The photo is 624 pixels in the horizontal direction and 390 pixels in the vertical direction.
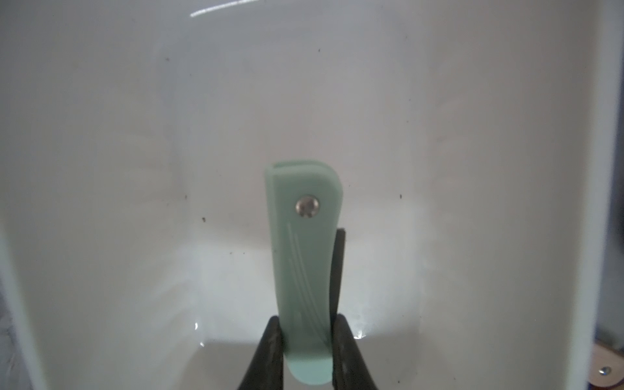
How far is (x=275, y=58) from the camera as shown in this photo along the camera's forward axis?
11.1 centimetres

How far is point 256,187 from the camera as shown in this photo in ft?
0.397

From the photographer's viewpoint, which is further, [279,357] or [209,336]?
[209,336]

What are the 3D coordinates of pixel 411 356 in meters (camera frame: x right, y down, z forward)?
(0.062, 0.085, 0.130)

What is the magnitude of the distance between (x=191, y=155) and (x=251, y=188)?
0.037 m

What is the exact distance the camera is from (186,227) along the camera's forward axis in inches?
4.97

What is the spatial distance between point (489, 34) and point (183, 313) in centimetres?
21.1

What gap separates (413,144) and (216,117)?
0.104 metres

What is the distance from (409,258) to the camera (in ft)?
0.399

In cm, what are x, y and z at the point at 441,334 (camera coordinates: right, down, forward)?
(7.7, 7.2, 12.7)

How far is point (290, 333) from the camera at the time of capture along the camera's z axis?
0.083 metres

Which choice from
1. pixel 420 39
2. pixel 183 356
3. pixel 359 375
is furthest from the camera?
pixel 183 356

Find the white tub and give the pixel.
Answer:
(135, 151)

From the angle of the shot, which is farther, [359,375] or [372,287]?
[372,287]

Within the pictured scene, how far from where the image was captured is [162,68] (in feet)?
0.376

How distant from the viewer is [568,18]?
9.8 centimetres

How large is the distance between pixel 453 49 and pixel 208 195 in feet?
0.470

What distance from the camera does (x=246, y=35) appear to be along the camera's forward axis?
4.35 inches

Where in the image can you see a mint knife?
[304, 264]
